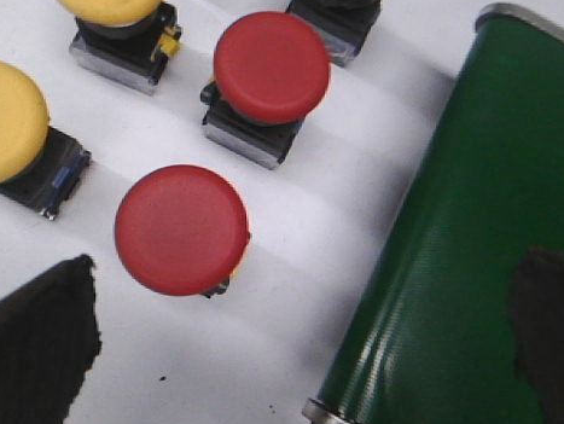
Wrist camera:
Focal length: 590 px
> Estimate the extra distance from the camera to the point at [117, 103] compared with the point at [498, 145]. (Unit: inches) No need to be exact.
2 inches.
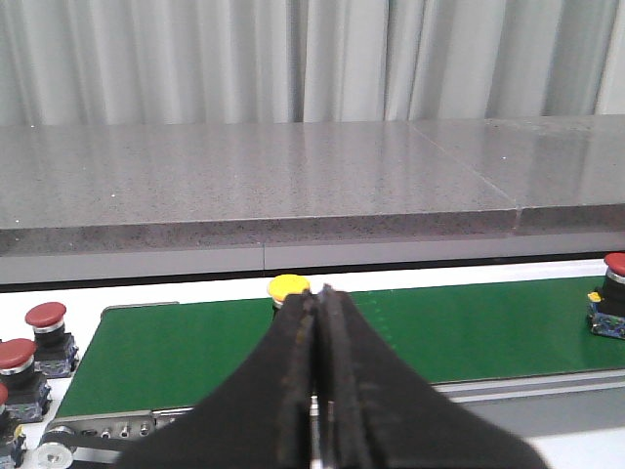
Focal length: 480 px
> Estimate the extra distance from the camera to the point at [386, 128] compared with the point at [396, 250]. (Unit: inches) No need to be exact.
19 inches.
